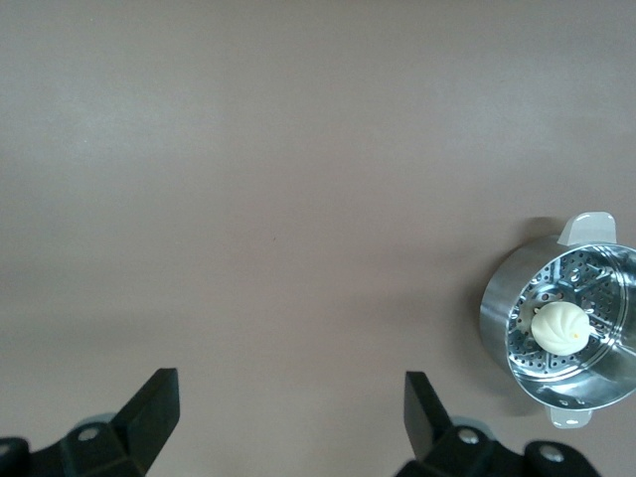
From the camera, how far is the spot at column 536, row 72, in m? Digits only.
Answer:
0.519
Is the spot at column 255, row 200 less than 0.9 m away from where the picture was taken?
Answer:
yes
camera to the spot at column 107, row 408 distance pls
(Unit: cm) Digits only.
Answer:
56.7
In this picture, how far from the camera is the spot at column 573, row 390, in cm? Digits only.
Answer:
57.7
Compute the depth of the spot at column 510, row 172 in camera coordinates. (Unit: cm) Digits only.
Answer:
54.3
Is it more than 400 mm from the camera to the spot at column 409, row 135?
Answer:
yes
